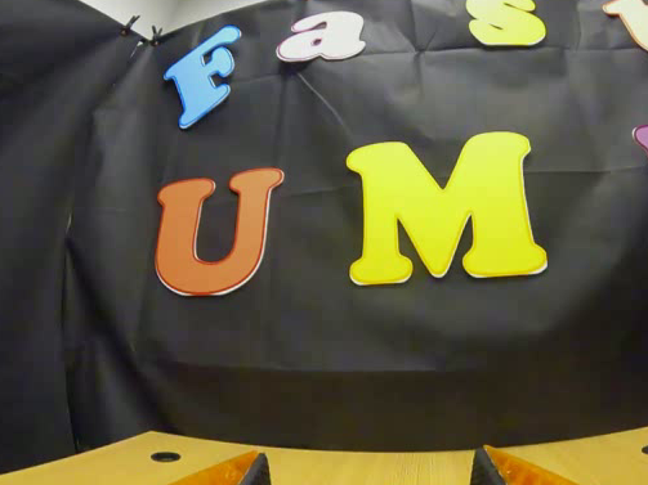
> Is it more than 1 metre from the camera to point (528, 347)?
no
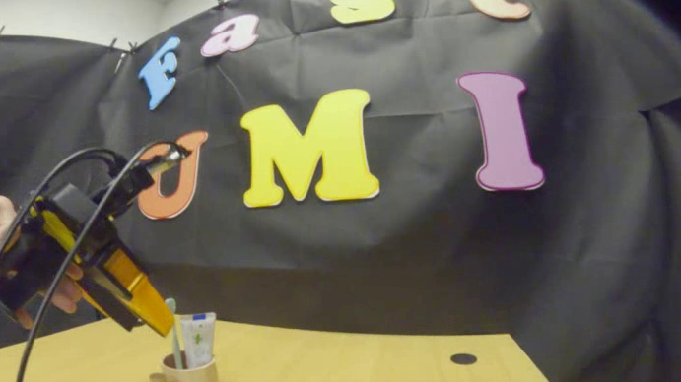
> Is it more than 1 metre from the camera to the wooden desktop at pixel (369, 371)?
no
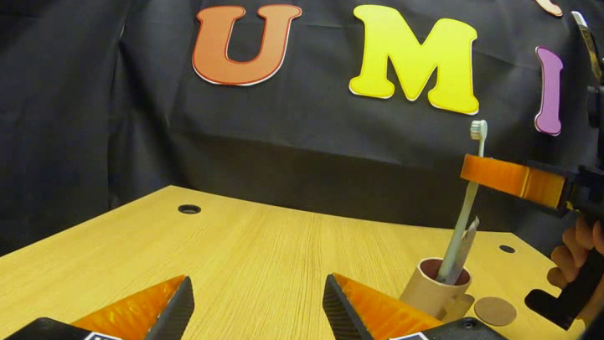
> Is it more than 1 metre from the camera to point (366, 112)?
no
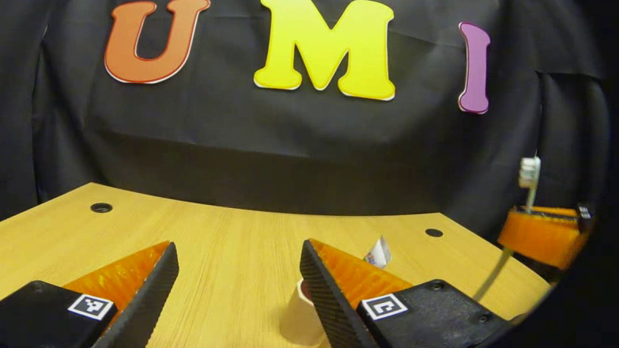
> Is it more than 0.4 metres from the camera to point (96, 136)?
yes
